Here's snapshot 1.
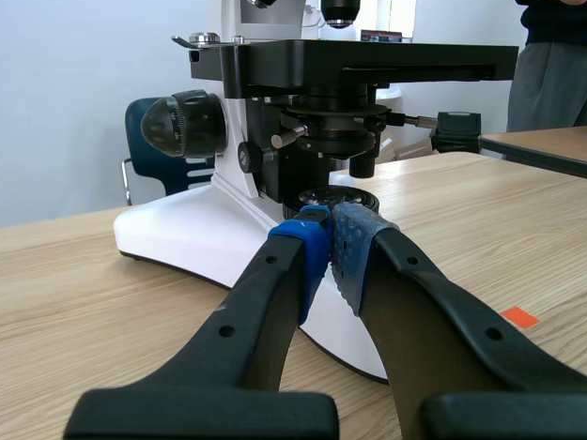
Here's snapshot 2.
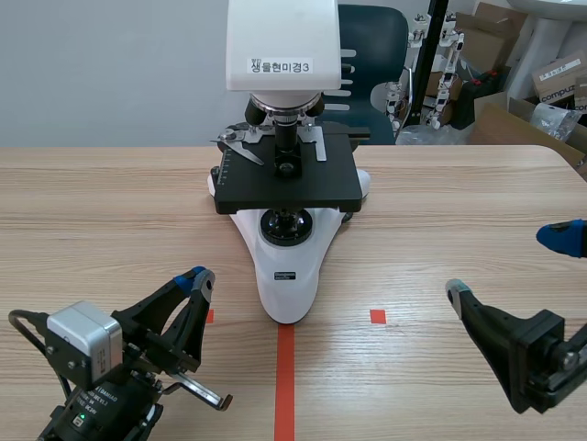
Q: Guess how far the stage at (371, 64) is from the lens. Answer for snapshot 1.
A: 14.8 cm
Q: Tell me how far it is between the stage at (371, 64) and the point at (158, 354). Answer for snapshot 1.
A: 20.8 cm
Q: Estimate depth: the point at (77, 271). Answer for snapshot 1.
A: 33.1 cm
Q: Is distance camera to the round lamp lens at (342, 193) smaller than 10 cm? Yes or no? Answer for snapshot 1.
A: no
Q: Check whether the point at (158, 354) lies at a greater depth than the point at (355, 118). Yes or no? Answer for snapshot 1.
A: yes
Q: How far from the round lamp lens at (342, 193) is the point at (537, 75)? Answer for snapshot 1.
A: 124.5 cm
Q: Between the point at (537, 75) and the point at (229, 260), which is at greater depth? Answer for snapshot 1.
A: the point at (537, 75)
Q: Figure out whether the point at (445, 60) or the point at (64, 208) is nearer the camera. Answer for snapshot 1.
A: the point at (445, 60)
